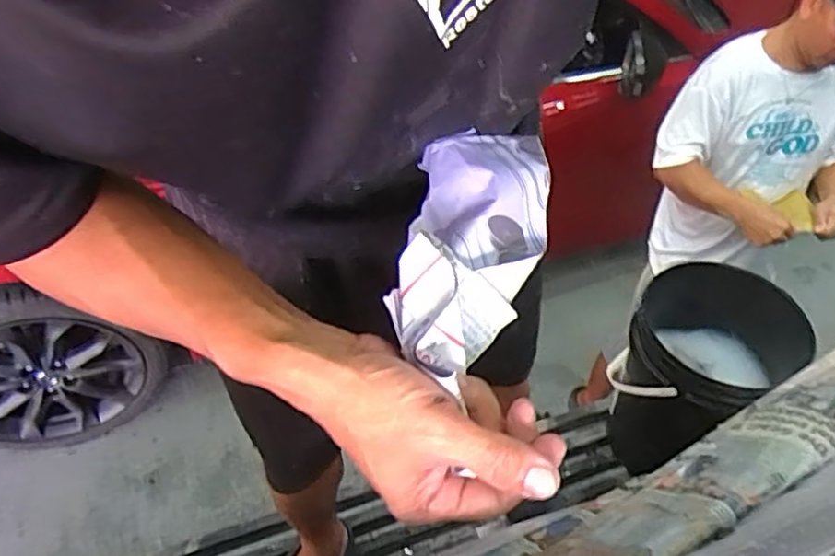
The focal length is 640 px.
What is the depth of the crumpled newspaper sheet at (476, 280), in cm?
42.4
